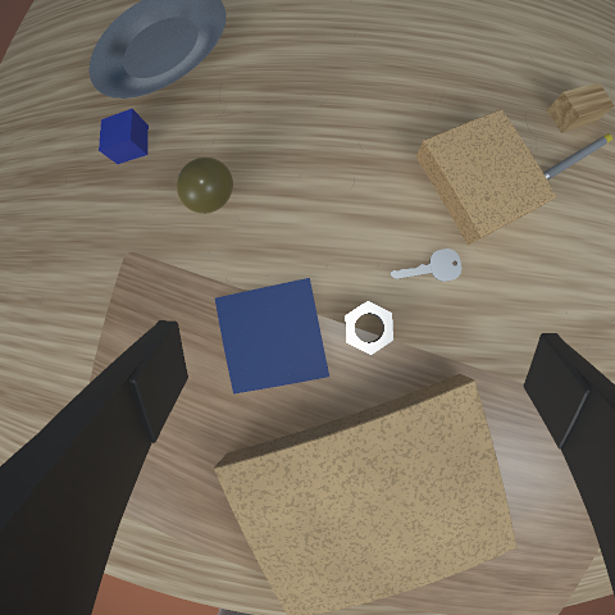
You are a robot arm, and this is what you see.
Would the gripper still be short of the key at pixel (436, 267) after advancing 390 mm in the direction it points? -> No.
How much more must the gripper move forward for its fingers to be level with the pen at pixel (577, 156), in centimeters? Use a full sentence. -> The along-axis distance from the fingertips to the pen at pixel (577, 156) works out to 21.4 cm.
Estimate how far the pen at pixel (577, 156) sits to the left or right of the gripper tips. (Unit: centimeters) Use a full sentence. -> The left/right gap between the gripper fingers and the pen at pixel (577, 156) measures 20.4 cm right.
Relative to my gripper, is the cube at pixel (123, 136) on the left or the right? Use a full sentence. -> To reach the cube at pixel (123, 136), the hand has to go left.
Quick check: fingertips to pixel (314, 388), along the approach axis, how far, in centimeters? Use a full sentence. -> Only counting the approach direction, pixel (314, 388) is forward of the fingertip plane by 12.9 cm.
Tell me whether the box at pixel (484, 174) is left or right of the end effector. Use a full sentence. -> With respect to the fingers, the box at pixel (484, 174) is located on the right.
